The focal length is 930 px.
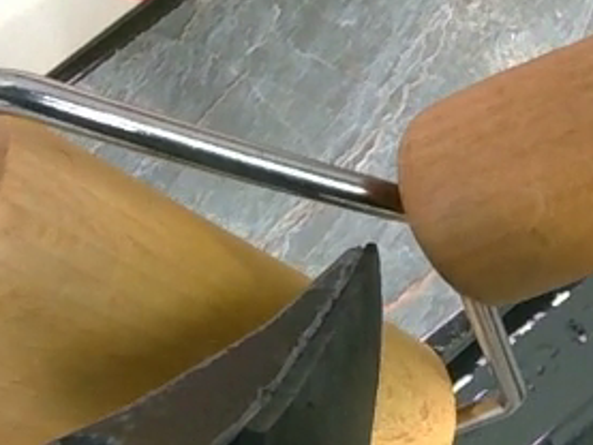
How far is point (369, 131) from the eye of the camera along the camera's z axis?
0.276 meters

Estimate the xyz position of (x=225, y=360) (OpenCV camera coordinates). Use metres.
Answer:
(-0.007, 0.015, 0.105)

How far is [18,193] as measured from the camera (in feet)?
0.372

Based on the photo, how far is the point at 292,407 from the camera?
0.310ft

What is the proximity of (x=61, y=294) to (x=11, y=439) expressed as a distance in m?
0.022

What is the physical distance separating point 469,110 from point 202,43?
17.4cm

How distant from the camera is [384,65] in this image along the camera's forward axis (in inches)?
10.65

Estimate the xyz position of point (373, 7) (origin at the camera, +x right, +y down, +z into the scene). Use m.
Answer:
(0.022, -0.062, 0.265)

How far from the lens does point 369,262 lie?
0.477 ft

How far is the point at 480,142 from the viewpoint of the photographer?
0.093 metres

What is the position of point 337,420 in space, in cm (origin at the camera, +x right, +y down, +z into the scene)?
(0.5, 2.4, 11.6)

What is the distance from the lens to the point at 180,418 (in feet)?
0.296

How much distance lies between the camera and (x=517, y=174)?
9.0cm

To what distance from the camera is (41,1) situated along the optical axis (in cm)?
25.0

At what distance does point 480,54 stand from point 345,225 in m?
0.066
